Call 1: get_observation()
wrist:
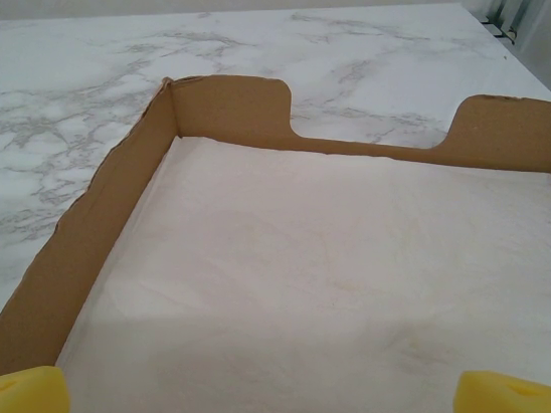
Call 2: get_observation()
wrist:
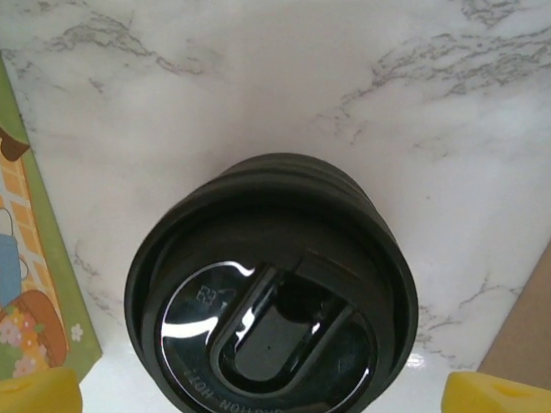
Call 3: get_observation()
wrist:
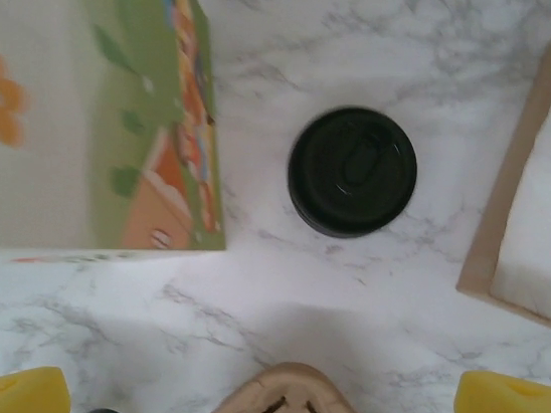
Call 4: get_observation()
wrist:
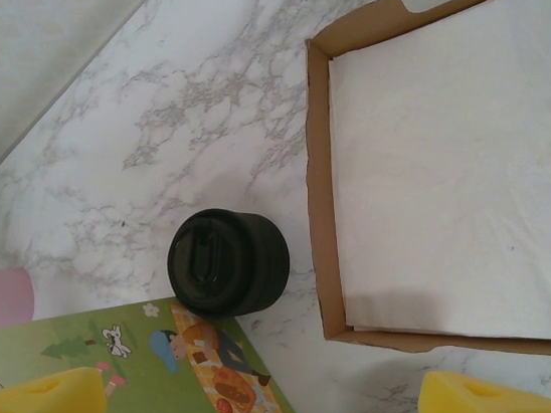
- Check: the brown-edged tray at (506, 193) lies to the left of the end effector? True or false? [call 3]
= False
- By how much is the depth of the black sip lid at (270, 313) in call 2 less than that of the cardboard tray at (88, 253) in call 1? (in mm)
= 44
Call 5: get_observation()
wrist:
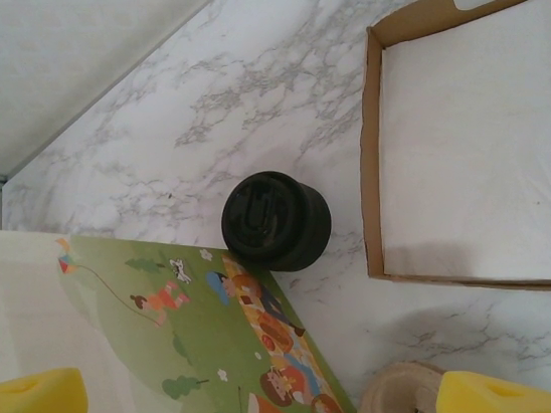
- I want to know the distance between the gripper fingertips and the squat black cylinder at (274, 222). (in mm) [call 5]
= 253
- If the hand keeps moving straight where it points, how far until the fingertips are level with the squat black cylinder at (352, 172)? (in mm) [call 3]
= 184
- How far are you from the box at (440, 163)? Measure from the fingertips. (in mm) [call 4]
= 209
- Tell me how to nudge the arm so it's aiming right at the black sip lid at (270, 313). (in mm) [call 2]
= right by 2, up by 8
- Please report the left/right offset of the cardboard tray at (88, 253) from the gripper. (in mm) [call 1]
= left by 66
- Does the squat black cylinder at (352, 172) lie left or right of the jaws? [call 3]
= right
